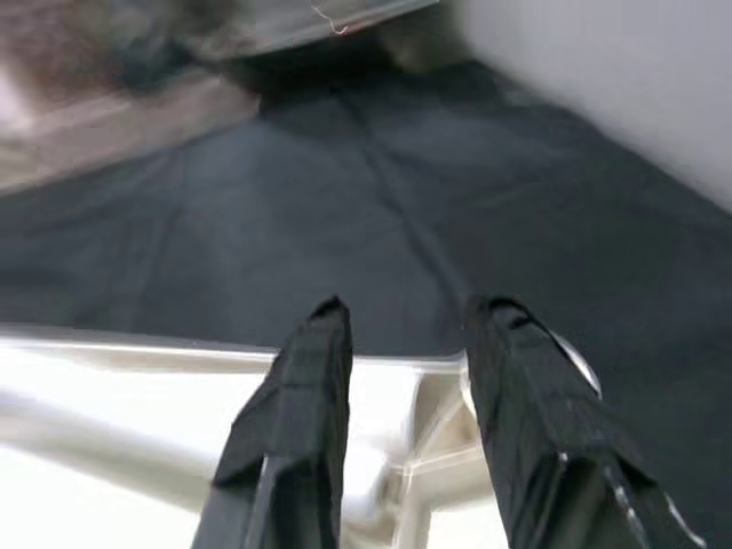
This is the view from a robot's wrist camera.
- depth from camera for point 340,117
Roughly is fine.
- Judging by eye, point 340,117 is 0.55 metres from the camera.
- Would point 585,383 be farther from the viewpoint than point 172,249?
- no
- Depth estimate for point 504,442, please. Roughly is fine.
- Point 504,442 has a depth from the camera of 0.07 metres.
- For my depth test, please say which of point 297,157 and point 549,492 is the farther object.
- Seen from the camera, of point 297,157 and point 549,492 the further one is point 297,157.
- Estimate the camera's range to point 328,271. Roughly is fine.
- Point 328,271 appears at a camera distance of 0.34 metres.
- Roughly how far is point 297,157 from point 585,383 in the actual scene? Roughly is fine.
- The 3D distance between point 297,157 and point 585,383 comes to 0.46 metres.
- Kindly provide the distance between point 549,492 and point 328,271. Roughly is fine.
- The direct distance between point 549,492 and point 328,271 works out to 0.29 metres.
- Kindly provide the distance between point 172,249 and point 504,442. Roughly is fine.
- The distance separating point 172,249 and point 504,442 is roughly 0.39 metres.
